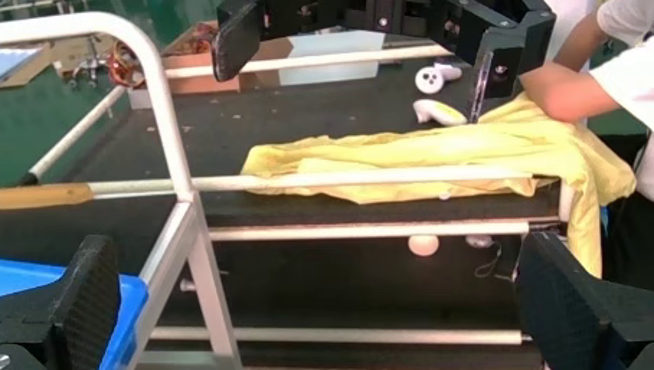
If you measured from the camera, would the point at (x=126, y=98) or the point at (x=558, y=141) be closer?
The point at (x=558, y=141).
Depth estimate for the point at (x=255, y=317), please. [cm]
Roughly 164 centimetres.
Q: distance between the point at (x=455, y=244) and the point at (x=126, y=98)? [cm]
Roughly 97 centimetres.
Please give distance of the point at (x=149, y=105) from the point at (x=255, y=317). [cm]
Roughly 63 centimetres.
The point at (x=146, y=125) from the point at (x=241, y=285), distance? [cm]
Roughly 49 centimetres.
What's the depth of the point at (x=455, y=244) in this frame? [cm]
Roughly 157 centimetres.
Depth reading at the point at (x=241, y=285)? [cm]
Roughly 168 centimetres.
